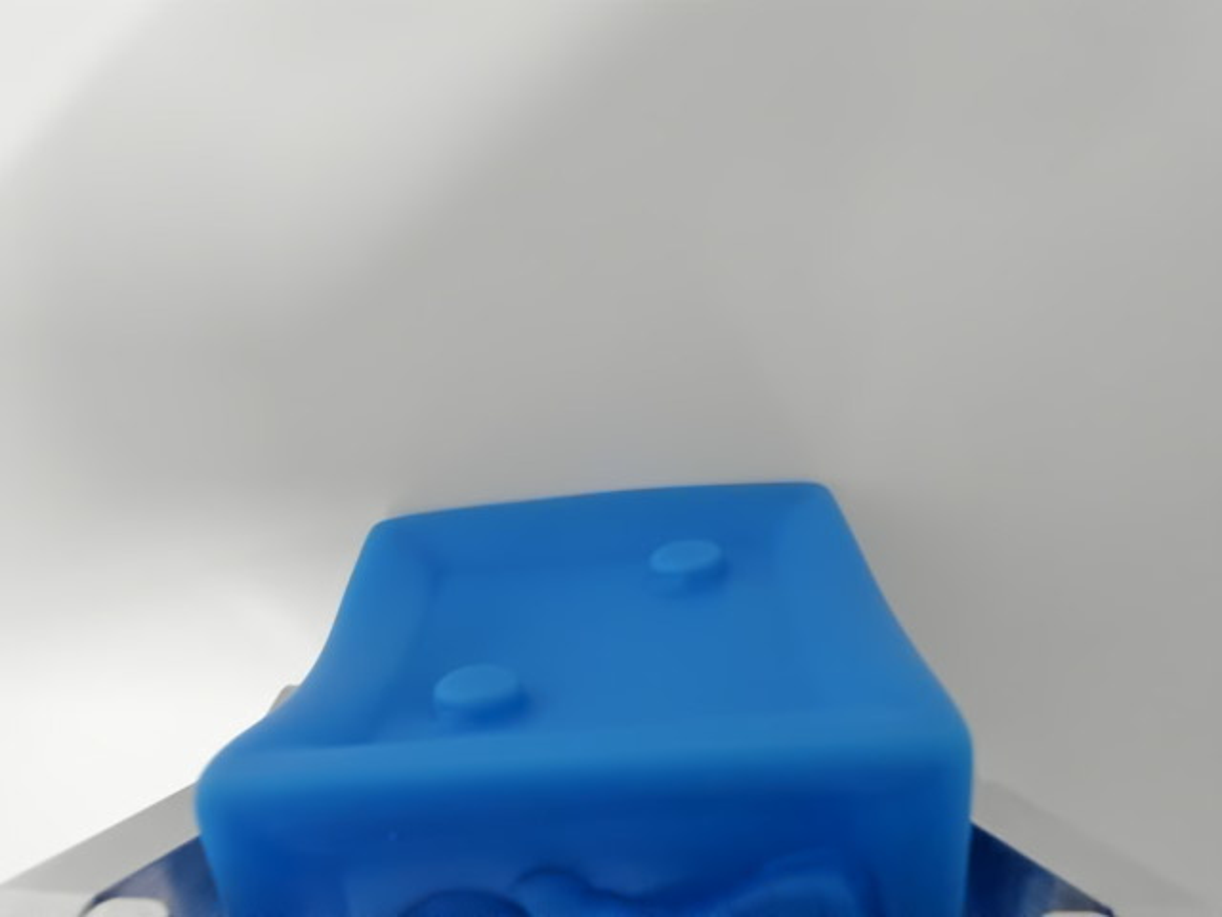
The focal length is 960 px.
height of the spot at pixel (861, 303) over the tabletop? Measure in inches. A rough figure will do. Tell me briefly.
Measured up from the tabletop, the spot at pixel (861, 303) is at 0 in.
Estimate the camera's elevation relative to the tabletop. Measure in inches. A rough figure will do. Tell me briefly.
The camera is 4 in above the tabletop.
